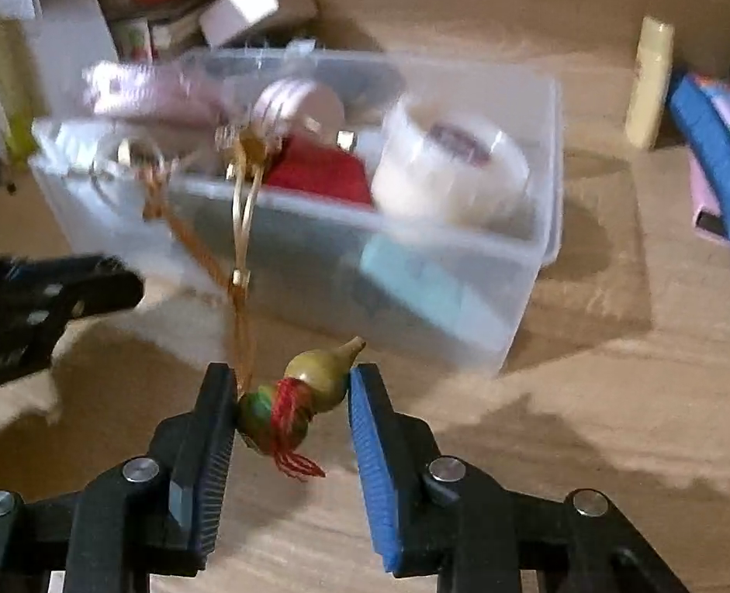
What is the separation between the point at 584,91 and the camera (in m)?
0.35

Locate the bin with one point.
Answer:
[544, 180]

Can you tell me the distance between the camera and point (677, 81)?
281 mm

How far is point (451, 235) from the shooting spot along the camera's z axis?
0.15 metres

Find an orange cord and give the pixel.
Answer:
(245,335)

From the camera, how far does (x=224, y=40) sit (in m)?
0.33

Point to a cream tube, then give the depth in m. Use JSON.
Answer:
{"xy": [650, 84], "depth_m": 0.282}

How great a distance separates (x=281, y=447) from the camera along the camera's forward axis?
11.0 centimetres

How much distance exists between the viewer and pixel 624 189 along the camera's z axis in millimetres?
287

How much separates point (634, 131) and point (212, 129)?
0.31 meters

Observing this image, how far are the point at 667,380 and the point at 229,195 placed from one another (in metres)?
0.21

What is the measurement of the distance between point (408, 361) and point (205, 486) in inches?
5.52

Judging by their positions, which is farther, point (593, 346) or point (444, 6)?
point (444, 6)

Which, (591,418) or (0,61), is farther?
(0,61)

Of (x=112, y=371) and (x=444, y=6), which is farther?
(x=444, y=6)

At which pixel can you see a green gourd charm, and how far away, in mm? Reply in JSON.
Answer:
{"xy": [295, 394], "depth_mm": 112}

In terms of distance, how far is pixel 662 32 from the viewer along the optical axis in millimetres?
251

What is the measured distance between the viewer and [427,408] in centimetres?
19.0

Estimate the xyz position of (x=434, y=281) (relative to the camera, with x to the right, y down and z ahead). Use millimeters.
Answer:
(25, -5, 171)

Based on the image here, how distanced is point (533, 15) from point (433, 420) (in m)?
0.32

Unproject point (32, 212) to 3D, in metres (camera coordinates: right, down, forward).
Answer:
(-0.258, -0.063, 0.306)
